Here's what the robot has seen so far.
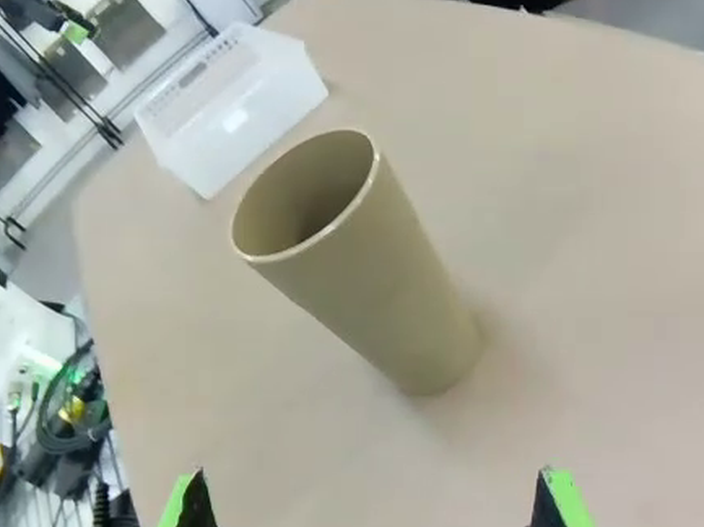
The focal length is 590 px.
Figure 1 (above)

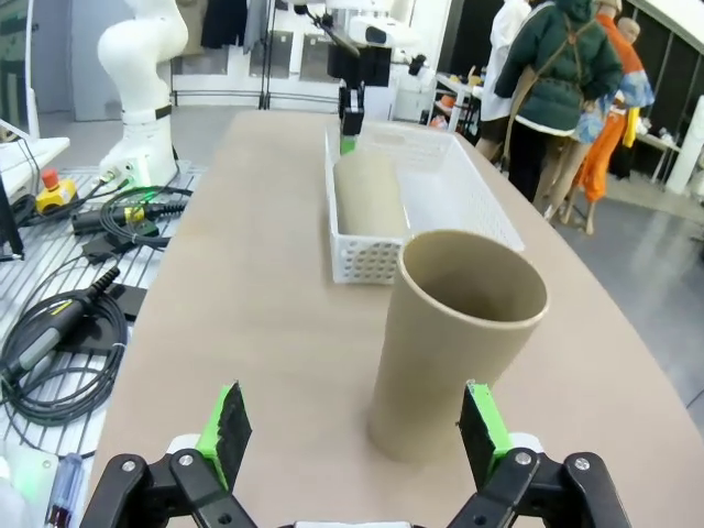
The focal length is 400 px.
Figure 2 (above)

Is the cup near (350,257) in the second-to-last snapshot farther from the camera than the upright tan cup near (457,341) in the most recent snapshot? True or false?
True

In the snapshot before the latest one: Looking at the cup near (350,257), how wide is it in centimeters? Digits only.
7.1

